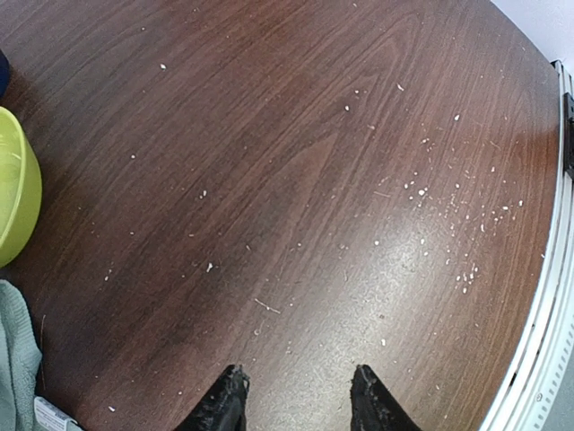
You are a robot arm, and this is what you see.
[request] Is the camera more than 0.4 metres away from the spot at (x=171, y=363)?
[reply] No
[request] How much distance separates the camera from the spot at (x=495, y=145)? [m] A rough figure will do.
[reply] 0.27 metres
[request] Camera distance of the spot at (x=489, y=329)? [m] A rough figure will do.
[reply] 0.22 metres
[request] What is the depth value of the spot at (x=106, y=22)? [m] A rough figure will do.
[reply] 0.20 metres
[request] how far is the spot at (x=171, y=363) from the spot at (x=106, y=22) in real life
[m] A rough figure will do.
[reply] 0.29 metres
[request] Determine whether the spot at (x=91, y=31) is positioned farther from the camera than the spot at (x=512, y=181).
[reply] No
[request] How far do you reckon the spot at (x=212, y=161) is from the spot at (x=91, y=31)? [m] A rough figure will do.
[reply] 0.18 metres
